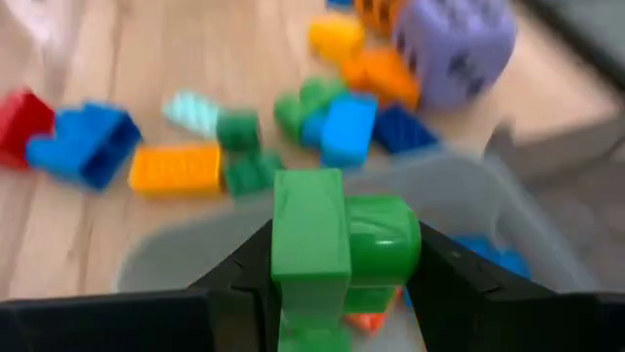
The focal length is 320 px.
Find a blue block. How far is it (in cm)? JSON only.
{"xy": [83, 154], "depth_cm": 23.1}
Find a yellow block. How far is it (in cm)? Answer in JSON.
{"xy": [174, 170], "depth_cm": 23.7}
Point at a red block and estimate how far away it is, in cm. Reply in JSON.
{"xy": [26, 116], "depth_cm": 25.9}
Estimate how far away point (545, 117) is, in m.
0.297
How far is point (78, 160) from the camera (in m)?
0.228
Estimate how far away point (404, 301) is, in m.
0.206
